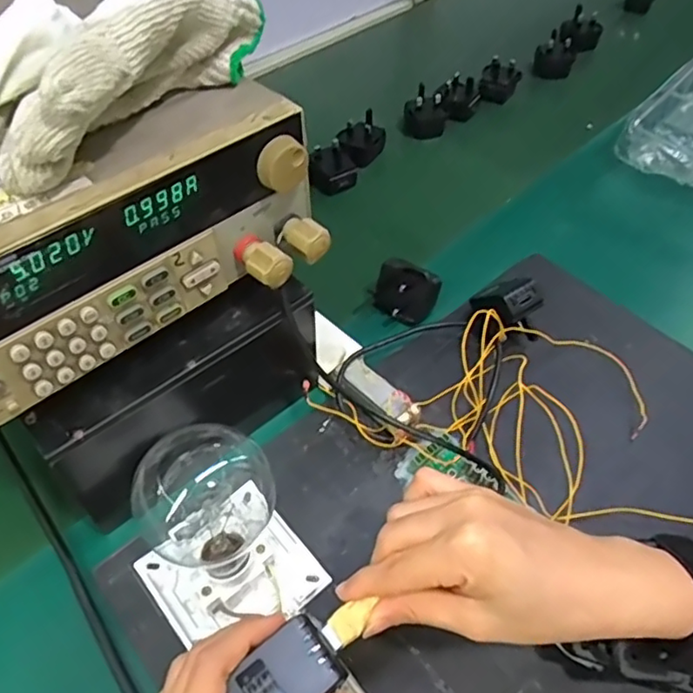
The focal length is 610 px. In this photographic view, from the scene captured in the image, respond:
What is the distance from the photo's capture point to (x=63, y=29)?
296mm

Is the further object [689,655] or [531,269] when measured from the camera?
[531,269]

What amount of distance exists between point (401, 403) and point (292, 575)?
0.13m

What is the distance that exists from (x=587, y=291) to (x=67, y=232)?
0.42m

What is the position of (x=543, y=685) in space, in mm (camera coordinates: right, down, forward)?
(110, 190, 340)

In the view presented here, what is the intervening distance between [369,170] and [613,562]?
48.2cm

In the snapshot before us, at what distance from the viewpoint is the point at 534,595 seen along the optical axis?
25.2 centimetres

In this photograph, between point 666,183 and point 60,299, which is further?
point 666,183

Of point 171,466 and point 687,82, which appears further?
point 687,82

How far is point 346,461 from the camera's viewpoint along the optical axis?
1.404 ft

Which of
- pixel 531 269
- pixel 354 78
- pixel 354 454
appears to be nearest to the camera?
pixel 354 454

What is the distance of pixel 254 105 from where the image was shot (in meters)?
0.33

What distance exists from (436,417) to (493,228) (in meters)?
0.25

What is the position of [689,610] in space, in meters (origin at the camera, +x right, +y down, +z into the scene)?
(0.151, 0.116, 0.267)

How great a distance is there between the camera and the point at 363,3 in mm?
976

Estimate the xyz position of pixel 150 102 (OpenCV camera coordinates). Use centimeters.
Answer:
(-10.4, -13.0, 32.2)

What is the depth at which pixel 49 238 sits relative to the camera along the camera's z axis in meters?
0.27

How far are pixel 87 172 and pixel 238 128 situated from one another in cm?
7.8

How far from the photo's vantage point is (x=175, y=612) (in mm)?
359

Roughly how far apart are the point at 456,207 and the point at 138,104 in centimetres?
37.9

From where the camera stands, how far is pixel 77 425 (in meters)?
0.33

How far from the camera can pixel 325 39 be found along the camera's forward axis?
33.46 inches

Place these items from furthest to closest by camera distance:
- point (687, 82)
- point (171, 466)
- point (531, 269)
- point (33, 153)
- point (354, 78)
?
point (354, 78) > point (687, 82) > point (531, 269) > point (171, 466) > point (33, 153)
